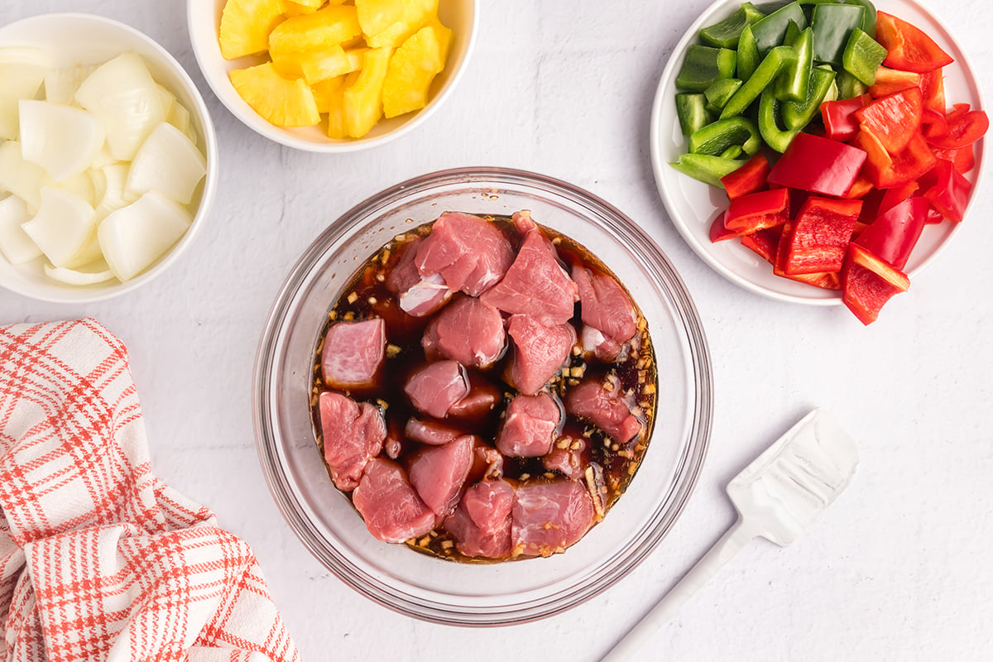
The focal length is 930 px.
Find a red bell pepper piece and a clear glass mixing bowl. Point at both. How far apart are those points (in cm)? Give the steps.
Red bell pepper piece: pixel (818, 165), depth ≈ 47.7 cm
Clear glass mixing bowl: pixel (432, 573), depth ≈ 48.3 cm
Difference across the image ≈ 28.9 cm
Depth difference = 48.3 − 47.7 = 0.6 cm
Total distance = √(difference across the image² + depth difference²) = √(28.9² + 0.6²) = 28.9 cm
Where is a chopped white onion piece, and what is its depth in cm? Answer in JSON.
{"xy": [123, 103], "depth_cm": 45.1}
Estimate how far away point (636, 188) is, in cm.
51.2
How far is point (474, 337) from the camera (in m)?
0.447
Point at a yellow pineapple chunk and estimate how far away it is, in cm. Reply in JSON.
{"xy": [414, 69], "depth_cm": 46.2}
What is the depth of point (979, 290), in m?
0.538
